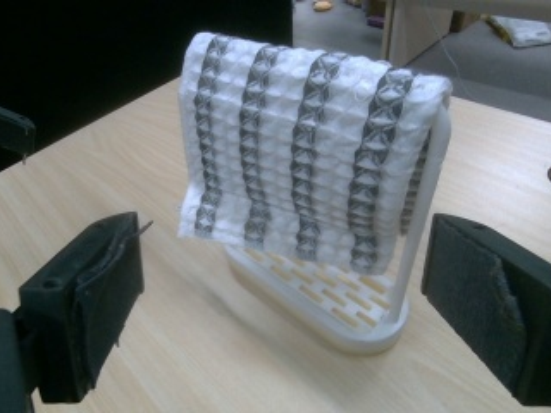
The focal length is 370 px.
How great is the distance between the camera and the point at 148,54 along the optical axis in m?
1.242

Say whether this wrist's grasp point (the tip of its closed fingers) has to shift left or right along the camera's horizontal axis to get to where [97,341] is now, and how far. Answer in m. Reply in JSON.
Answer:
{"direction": "left", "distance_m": 0.034}

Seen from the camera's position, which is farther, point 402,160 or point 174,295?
point 174,295

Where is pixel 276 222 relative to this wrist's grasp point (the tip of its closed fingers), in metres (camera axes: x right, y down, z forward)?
(0.000, 0.002, 0.124)

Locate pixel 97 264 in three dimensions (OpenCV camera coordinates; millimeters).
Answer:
(-35, 11, 71)

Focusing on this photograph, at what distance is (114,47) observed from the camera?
3.743 ft

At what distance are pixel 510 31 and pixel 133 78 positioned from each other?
5.910 ft

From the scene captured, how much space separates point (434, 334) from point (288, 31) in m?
1.425

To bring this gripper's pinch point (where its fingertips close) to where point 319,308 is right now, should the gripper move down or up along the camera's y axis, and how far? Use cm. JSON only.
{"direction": "down", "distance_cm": 6.6}

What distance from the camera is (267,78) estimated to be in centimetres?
18.6

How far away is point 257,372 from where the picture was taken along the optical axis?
27.0 cm

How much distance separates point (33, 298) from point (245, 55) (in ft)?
0.548

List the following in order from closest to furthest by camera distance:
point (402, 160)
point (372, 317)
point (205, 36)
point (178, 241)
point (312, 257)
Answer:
point (402, 160) < point (205, 36) < point (312, 257) < point (372, 317) < point (178, 241)

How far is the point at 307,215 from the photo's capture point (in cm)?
22.2

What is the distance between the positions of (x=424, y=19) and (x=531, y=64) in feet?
1.662

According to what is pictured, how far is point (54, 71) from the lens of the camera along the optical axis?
1027mm

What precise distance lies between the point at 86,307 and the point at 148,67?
136.1 cm

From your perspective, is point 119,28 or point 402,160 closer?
point 402,160

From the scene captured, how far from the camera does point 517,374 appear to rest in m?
0.074

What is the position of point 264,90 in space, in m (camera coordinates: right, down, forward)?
(-0.006, -0.059, 0.188)

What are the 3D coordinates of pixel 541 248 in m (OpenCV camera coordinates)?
(0.219, 0.035, 0.325)

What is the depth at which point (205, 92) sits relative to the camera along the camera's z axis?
0.209 m

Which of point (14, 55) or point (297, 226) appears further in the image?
point (14, 55)

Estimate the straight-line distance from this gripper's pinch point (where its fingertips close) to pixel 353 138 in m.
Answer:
0.075

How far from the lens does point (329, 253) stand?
9.05 inches

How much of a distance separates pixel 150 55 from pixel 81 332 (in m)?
1.359

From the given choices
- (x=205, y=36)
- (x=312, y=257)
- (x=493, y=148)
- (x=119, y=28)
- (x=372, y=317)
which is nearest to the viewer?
(x=205, y=36)
